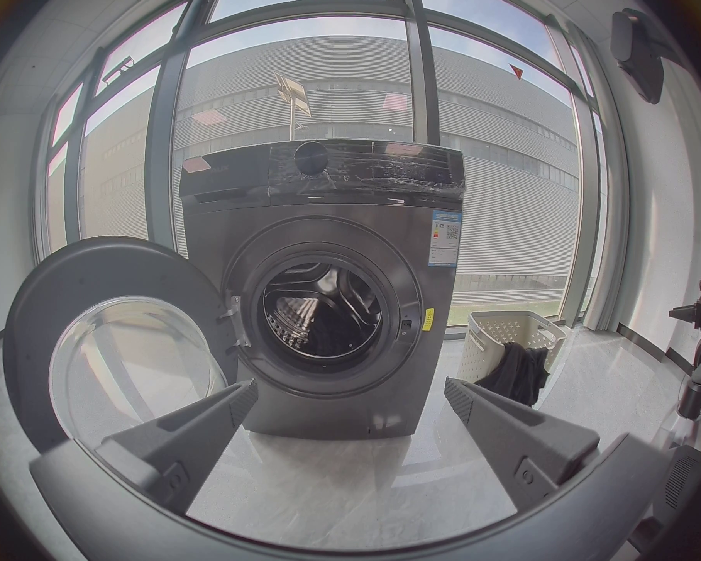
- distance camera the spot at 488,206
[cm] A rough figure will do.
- In this image, the depth of the spot at 488,206 is roughly 97 cm.
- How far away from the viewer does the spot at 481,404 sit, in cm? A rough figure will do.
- The z-distance from the camera to the spot at 481,404 is 6 cm.
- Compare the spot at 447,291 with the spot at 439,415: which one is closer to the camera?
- From the camera's viewpoint, the closer of the spot at 447,291 and the spot at 439,415 is the spot at 447,291.
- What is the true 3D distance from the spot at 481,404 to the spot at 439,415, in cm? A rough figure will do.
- In the real scene, the spot at 481,404 and the spot at 439,415 are separated by 82 cm, point to point.
